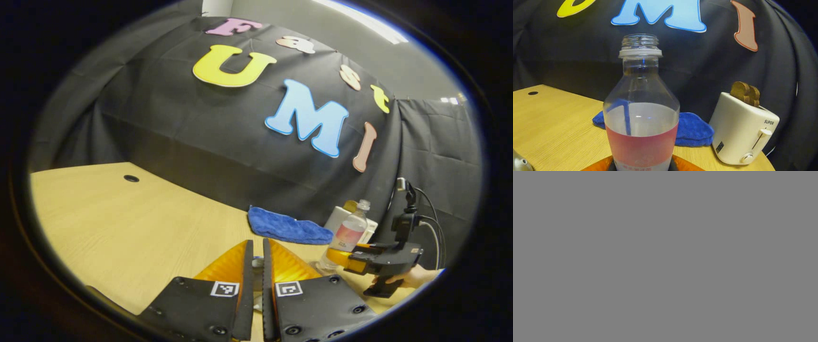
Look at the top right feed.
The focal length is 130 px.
Which sits further from the lens, the toaster seen at (742, 133) or the blue cloth seen at (692, 130)?

The blue cloth

How much is the distance from the spot at (735, 42) to the blue cloth seen at (692, 130)? Round it.

~41 centimetres

Less than 4 centimetres from the camera: is that where the spot at (641, 68) is?

No

closer to camera: the spot at (625, 69) or the spot at (702, 68)?

The spot at (625, 69)

